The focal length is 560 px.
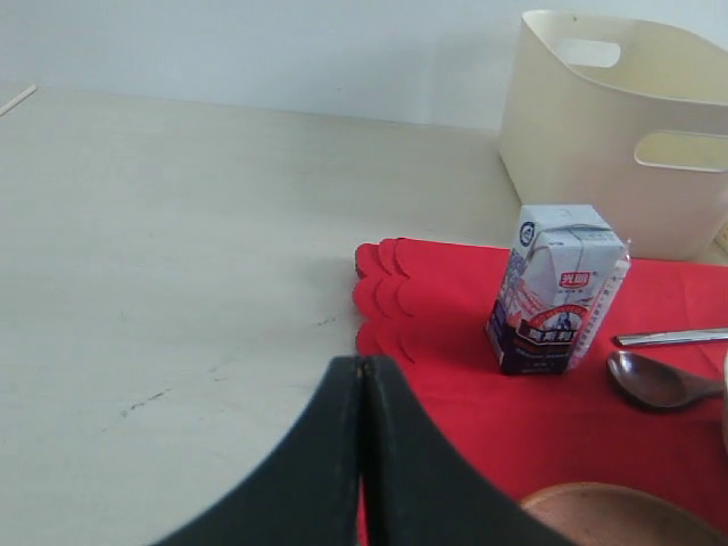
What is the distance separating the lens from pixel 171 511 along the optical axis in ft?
0.887

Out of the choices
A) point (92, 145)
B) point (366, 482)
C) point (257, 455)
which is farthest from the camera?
point (92, 145)

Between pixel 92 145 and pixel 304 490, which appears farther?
pixel 92 145

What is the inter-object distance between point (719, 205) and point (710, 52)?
0.615ft

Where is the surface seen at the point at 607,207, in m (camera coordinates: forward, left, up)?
(0.436, -0.190, 0.031)

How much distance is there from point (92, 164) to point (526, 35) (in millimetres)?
422

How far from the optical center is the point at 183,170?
1.766 feet

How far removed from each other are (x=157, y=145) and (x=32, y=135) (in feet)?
0.396

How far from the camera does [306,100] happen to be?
666 millimetres

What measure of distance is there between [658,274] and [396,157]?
281 mm

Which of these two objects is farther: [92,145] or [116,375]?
[92,145]

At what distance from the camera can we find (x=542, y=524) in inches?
2.51

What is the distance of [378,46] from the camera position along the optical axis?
2.057 ft

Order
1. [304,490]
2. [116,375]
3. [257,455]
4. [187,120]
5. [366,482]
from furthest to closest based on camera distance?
1. [187,120]
2. [116,375]
3. [257,455]
4. [366,482]
5. [304,490]

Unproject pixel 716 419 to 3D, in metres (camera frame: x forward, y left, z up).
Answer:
(0.339, -0.213, -0.103)

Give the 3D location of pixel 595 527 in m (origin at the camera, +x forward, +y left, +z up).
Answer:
(0.273, -0.113, -0.135)

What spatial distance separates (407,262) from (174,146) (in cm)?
30.6

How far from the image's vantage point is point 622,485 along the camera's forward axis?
29.8 cm

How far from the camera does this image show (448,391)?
333 mm

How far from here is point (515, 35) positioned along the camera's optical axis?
617 mm

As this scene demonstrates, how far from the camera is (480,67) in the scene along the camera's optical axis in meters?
0.638

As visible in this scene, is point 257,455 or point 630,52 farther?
point 630,52

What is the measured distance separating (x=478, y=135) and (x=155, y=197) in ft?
1.223
